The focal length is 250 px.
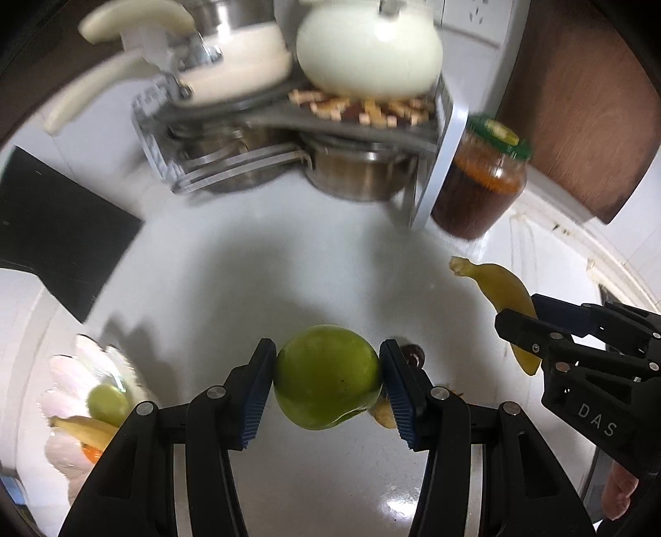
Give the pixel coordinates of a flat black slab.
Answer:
[54, 223]

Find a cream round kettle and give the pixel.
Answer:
[370,54]

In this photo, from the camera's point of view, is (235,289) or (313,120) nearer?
(313,120)

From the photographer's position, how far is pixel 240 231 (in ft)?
0.95

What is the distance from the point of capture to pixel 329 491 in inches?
6.23

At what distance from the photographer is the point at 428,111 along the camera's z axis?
213mm

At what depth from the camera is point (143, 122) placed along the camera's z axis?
227 mm

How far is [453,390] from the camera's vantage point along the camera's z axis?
19.9cm

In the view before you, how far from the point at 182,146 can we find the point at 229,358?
0.853 ft

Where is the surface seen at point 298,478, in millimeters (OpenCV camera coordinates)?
(-24, 166, 164)

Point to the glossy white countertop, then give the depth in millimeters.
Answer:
(289, 264), 267 millimeters

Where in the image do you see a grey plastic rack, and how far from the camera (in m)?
[446, 165], 0.186 m

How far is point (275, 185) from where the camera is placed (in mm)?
330

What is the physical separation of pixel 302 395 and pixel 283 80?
1.038ft

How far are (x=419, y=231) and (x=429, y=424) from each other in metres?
0.27

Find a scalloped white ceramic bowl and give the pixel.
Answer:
(66,372)

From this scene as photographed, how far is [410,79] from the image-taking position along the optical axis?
0.579 feet

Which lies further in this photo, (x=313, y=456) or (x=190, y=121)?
(x=190, y=121)

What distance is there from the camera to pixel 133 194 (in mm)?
318

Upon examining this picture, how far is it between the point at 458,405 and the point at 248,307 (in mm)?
213

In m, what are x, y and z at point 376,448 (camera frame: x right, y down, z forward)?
(0.042, 0.143, 0.179)

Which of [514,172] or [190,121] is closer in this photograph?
[514,172]
